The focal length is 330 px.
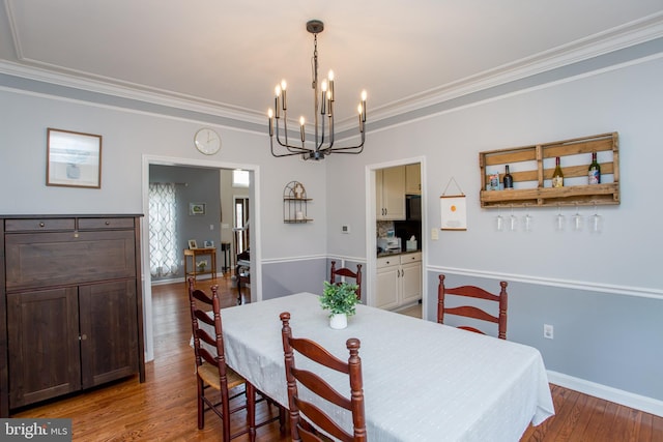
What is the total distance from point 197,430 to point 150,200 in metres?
5.95

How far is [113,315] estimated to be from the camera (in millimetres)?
2822

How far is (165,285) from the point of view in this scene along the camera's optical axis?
23.4 ft

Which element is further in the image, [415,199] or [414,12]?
[415,199]

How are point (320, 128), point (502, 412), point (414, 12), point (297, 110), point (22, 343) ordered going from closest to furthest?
1. point (502, 412)
2. point (414, 12)
3. point (22, 343)
4. point (297, 110)
5. point (320, 128)

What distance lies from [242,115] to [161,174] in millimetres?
4132

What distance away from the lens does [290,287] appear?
4.42 metres

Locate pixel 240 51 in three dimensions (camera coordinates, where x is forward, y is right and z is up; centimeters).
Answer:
(252, -68, 128)

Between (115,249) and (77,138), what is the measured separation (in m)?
1.08

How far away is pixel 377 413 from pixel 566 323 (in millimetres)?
2331

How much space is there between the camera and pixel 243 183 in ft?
31.1

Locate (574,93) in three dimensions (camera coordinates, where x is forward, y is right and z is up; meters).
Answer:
(2.61, 1.90, 0.99)

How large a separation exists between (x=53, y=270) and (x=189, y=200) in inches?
208

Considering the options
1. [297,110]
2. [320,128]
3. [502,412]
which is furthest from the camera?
[320,128]

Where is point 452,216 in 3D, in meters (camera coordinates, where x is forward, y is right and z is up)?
(3.37, 1.22, 0.04)

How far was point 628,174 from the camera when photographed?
238 centimetres

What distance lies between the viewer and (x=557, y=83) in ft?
8.81

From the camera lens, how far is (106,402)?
2623mm

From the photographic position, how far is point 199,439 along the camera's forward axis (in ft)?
7.08

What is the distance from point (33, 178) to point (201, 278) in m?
5.22

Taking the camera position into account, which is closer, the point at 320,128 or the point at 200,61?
the point at 200,61

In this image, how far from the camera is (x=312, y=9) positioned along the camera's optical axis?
6.63 feet

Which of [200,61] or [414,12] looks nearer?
[414,12]
